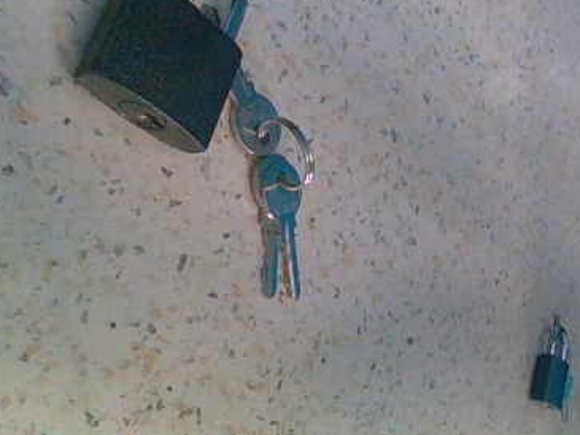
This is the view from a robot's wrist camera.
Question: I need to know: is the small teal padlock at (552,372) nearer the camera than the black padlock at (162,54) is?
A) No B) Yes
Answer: A

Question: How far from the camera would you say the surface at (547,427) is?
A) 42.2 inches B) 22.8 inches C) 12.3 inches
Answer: C

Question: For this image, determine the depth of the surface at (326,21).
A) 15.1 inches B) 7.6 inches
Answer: B

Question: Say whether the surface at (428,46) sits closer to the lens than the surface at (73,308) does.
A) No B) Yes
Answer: A

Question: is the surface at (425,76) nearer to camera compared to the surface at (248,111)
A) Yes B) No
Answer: B

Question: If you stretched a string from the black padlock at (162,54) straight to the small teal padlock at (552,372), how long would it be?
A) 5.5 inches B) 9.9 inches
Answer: B

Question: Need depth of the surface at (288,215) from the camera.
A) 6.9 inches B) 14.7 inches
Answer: A

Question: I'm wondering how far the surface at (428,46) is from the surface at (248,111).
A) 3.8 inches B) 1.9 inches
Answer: A

